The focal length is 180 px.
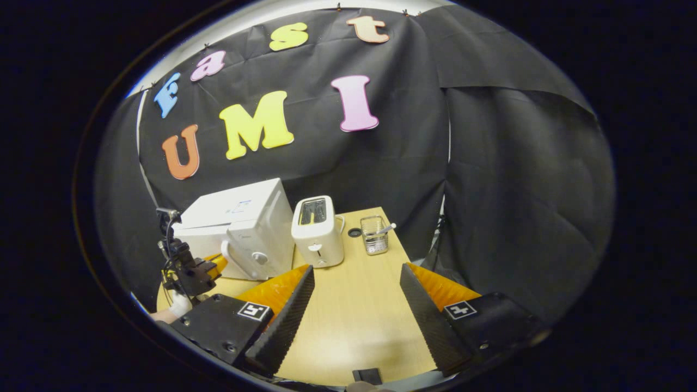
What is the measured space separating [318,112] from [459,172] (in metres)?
0.756

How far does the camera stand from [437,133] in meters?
0.739

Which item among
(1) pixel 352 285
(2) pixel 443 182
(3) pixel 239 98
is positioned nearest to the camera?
(1) pixel 352 285

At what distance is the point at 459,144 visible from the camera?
27.03 inches

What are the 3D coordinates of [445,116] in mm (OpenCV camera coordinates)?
(480, -485, 690)

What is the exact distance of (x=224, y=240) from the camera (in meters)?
0.357

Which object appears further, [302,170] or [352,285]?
[302,170]

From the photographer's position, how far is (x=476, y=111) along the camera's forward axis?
497mm

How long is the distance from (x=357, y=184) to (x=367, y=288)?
55.8 centimetres

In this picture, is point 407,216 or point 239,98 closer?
point 239,98

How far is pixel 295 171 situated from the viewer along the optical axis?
785 millimetres

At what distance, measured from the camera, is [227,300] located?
62mm

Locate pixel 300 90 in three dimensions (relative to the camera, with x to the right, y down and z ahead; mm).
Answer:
(-224, -569, 614)

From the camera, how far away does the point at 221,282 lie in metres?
0.443

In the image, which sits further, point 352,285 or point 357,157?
point 357,157

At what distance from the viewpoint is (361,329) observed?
31.1cm

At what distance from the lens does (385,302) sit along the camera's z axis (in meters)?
0.379

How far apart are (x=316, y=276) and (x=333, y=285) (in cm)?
6.8

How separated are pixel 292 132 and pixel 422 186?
28.59 inches

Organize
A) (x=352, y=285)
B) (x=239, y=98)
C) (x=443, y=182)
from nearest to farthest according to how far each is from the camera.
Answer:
(x=352, y=285) → (x=239, y=98) → (x=443, y=182)

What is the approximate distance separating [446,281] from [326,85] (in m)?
0.853

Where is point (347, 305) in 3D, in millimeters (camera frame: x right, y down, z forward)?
(-8, 311, 385)

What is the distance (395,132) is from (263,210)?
2.199 feet
